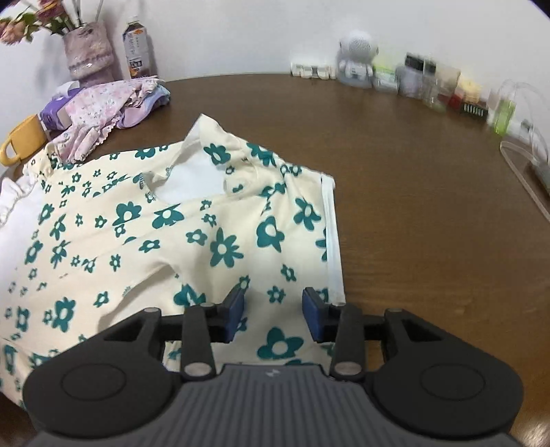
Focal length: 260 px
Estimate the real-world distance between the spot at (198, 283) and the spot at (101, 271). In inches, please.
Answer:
4 inches
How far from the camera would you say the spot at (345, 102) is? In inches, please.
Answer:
16 inches
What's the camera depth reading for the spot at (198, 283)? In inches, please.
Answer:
6 inches
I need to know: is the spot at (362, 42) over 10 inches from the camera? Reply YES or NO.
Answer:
YES
